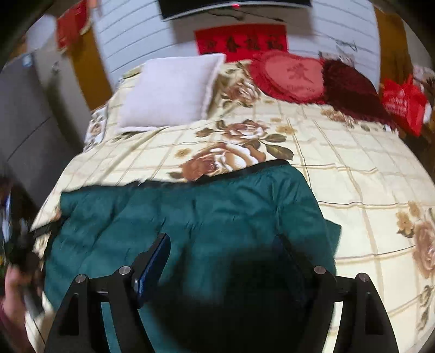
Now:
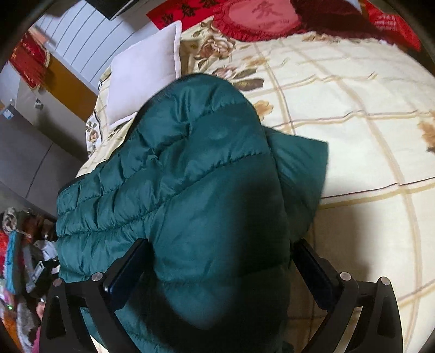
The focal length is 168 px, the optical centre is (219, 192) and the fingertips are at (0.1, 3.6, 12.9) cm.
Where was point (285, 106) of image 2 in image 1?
[309, 184]
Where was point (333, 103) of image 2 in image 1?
[343, 192]
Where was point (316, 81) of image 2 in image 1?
[333, 168]
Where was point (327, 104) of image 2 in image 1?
[339, 192]
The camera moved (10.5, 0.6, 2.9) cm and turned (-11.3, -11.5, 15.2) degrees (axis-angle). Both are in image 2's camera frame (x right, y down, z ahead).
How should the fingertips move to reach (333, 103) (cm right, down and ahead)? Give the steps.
Match in image 1: (343, 192)
Lens distortion: too large to triangulate
Depth ~ 15.1 cm
Right of the camera ~ 14.3 cm
Down from the camera ~ -11.2 cm
From the fingertips = (right, down, depth) - fingertips = (14.3, -11.2, 15.1) - (0.1, 3.6, 12.9) = (14.2, -14.8, 2.2) cm
Between the fingers? no
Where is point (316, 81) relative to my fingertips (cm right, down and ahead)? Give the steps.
Match in image 1: (333, 168)
Lens distortion: large, but it mostly cancels out here
Corrected for the turn = (333, 168) rotated by (11.3, 11.5, -15.2) degrees = (384, 82)
Disparity in x = 384 - 316 = 68 px
Pixels from centre = 384 - 219 = 165 px
Depth = (focal length * move right - pixels from centre * move ahead) / disparity = (168 * 10.5 - 165 * 2.9) / 68 = (1764 - 478.5) / 68 = 1285.5 / 68 = 18.9 cm
Right of the camera ~ 15.4 cm
Down from the camera ~ -17.8 cm
From the fingertips = (right, down, depth) - fingertips = (15.4, -17.8, 18.9) - (0.1, 3.6, 12.9) = (15.3, -21.4, 6.0) cm
Between the fingers? no
